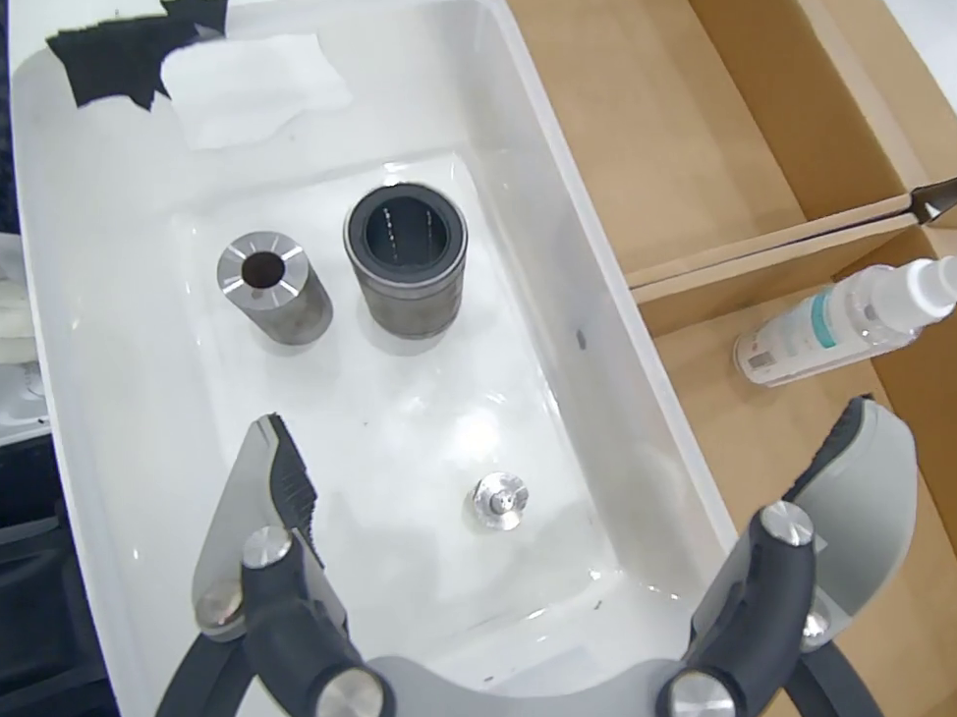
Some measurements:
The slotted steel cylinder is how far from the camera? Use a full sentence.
The photo places the slotted steel cylinder at a depth of 202 mm.
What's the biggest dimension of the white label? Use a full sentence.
The overall length of the white label works out to 71 mm.
